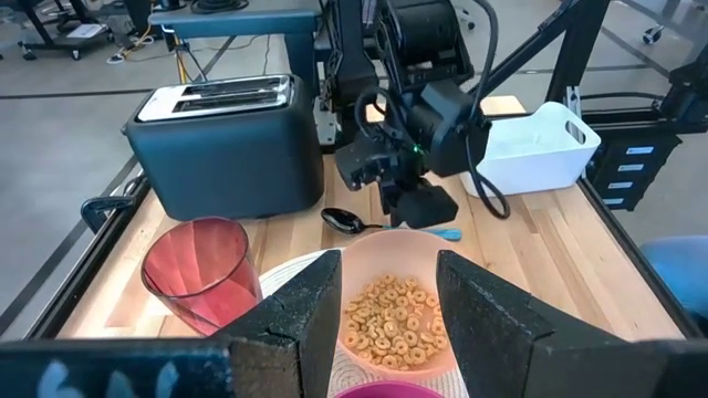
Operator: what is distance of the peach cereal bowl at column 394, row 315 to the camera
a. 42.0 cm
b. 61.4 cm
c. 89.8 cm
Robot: a
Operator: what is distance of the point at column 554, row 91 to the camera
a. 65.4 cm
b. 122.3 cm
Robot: a
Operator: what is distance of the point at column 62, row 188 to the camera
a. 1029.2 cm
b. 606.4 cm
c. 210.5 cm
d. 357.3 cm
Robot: c
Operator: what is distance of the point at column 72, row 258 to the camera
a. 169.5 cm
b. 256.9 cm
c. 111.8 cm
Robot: a
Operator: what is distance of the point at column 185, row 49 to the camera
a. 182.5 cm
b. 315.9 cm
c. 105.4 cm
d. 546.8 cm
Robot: c
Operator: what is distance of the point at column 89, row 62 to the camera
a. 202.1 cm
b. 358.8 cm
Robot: b
